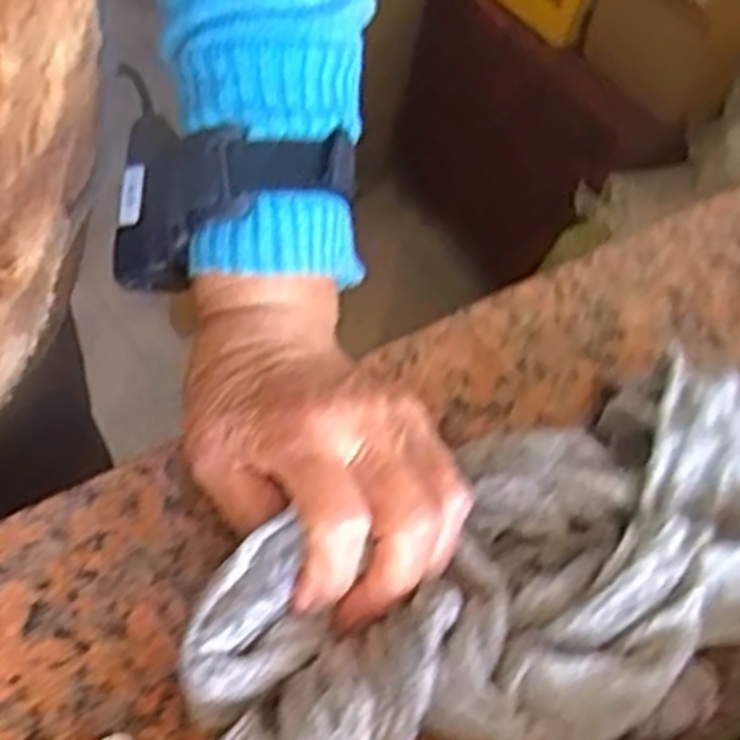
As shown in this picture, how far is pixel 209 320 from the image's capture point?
1.267ft

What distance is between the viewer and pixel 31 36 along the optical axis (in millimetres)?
209

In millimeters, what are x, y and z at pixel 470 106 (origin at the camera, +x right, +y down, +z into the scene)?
(123, -340, 1420)

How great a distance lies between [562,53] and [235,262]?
99.4 centimetres

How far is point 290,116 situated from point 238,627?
19.3 cm

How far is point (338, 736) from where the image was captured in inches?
11.42

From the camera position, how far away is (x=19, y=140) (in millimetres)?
226

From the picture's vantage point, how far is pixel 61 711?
32.0 cm

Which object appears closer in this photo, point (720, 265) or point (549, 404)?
point (549, 404)

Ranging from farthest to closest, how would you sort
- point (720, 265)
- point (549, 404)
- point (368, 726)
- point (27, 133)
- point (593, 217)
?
point (593, 217) → point (720, 265) → point (549, 404) → point (368, 726) → point (27, 133)

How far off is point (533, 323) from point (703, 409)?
10.7 cm

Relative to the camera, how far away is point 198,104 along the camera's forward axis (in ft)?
1.29

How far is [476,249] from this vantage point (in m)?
1.48

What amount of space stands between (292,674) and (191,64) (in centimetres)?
23.4

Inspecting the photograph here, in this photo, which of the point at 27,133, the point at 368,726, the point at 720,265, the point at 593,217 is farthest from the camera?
the point at 593,217

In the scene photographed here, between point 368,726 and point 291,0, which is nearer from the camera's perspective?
point 368,726

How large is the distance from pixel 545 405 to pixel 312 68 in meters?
0.17

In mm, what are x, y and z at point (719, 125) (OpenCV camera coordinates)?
(371, -255, 1204)

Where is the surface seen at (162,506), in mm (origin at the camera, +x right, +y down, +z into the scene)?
(-83, 55, 377)

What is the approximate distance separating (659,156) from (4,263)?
42.82 inches

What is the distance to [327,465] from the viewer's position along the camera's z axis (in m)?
0.33

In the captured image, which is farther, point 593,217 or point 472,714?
point 593,217

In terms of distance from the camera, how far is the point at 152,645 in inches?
13.40
